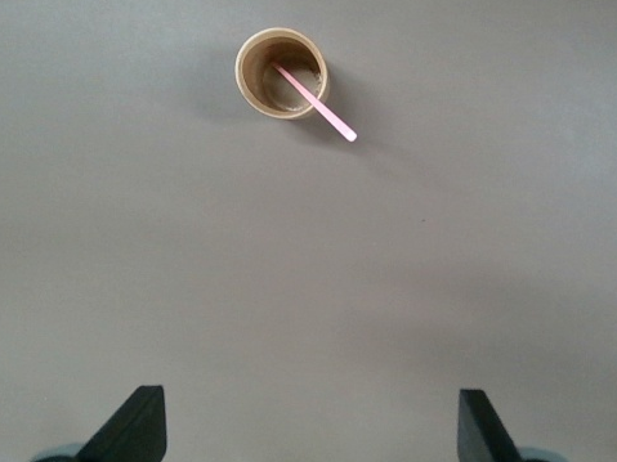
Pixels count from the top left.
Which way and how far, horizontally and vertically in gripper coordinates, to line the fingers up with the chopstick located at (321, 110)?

You'd move 11 mm to the left and 122 mm up.

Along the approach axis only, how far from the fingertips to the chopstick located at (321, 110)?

276 mm or so.

